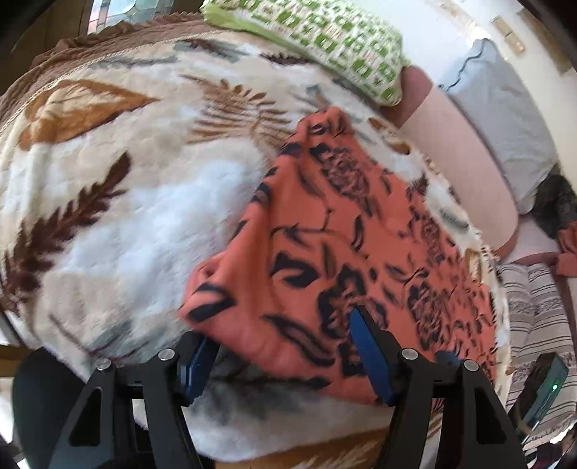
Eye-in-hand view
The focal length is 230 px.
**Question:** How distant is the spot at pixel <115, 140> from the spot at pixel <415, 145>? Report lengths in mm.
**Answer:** About 698 mm, straight-line.

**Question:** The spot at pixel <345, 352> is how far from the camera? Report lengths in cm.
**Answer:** 11.1 cm from the camera.

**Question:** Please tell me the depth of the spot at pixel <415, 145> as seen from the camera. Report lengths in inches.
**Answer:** 22.4 in or so.

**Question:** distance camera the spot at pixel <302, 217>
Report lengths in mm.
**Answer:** It's 135 mm away.

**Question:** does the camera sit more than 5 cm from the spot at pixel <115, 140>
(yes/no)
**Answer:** Yes.

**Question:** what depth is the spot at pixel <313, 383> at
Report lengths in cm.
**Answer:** The depth is 9.7 cm.

